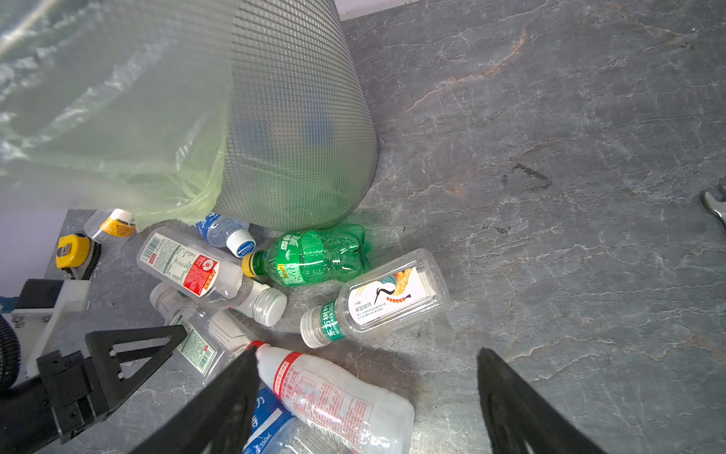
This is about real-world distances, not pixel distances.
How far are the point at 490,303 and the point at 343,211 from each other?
195 mm

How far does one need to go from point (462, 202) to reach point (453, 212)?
1.6 cm

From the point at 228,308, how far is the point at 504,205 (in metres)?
0.374

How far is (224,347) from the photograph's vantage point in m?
0.313

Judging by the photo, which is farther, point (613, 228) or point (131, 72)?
point (613, 228)

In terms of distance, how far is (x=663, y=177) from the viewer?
0.255m

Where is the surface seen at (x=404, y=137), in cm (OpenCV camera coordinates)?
(5.4, -10.6, 35.0)

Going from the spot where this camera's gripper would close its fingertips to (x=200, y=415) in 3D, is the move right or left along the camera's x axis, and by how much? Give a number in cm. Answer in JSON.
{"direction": "left", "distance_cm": 4.9}

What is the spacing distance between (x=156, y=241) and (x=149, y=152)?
0.969ft

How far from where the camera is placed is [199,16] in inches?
3.97

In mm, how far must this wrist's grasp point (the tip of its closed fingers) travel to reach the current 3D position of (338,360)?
237

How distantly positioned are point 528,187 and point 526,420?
0.274 m

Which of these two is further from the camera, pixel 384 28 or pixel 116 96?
pixel 384 28

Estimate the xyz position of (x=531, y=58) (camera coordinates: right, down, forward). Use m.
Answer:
(0.214, -0.194, 0.326)

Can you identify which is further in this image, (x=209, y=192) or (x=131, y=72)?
(x=209, y=192)

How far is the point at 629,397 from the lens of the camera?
222 millimetres

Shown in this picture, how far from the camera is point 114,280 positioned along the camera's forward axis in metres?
0.451

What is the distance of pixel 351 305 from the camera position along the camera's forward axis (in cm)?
25.6

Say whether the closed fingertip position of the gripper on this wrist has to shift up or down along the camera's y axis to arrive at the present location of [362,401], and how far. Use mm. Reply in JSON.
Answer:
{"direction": "down", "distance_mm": 105}

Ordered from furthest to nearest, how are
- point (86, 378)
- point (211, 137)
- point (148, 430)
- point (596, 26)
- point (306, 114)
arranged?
1. point (148, 430)
2. point (596, 26)
3. point (86, 378)
4. point (306, 114)
5. point (211, 137)

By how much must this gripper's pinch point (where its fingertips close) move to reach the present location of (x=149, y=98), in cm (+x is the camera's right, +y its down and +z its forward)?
(-9.3, -9.7, 0.9)

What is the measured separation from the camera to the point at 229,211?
0.240m

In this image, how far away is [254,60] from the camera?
0.141 m

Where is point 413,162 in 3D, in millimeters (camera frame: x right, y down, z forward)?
(64, -72, 337)

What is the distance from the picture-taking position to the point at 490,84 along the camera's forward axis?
1.093 ft

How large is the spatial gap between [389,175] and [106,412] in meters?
0.360

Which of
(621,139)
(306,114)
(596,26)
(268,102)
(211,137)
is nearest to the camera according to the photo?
(211,137)
